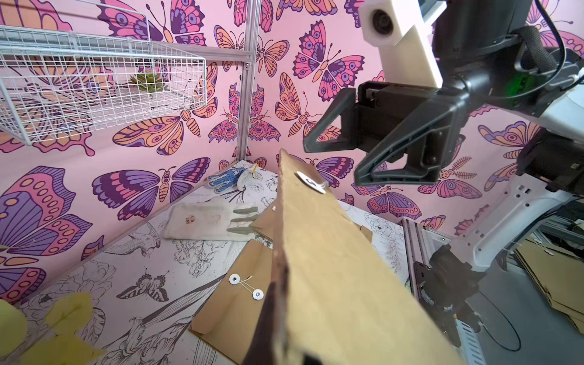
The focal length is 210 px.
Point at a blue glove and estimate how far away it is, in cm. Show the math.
Pixel: (222, 181)
Edge pixels: (209, 186), (240, 175)
Span in the image = √((240 - 209)² + (186 - 175)²) = 33 px
Real span ≈ 12.7 cm
Depth = focal length · real span / span in the image = 210 · 12.7 / 33 = 80.8 cm
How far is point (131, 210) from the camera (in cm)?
54.8
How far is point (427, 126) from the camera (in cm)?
15.1
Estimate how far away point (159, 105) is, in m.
0.542
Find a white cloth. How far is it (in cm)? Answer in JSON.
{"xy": [211, 214], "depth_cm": 62.4}
